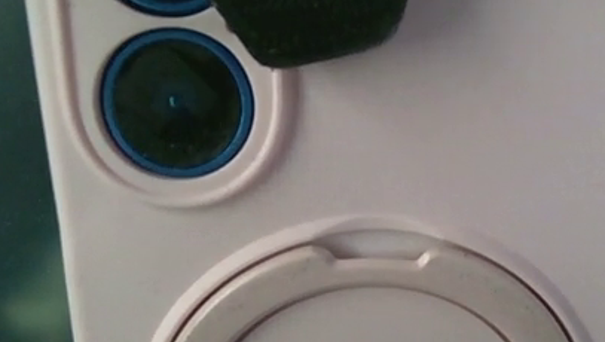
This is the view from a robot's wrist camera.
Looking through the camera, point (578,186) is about 7 cm away.
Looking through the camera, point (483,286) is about 7 cm away.
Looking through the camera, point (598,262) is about 7 cm away.
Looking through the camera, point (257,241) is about 7 cm away.
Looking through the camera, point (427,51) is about 7 cm away.
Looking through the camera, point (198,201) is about 7 cm away.
